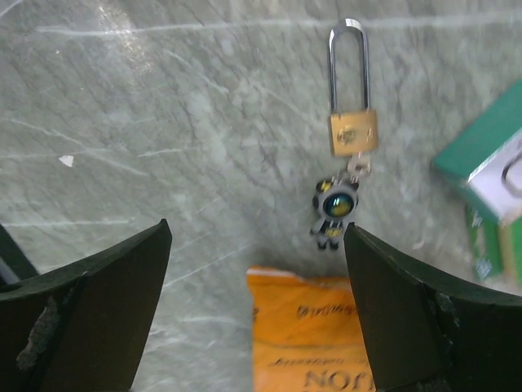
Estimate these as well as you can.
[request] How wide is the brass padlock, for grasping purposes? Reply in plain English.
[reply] To fit around the brass padlock, the fingers should spread 0.025 m.
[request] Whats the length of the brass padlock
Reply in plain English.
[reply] The true length of the brass padlock, not its pixel size, is 0.082 m.
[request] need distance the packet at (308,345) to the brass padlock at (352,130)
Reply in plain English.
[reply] The estimated distance from the brass padlock at (352,130) to the packet at (308,345) is 0.161 m.
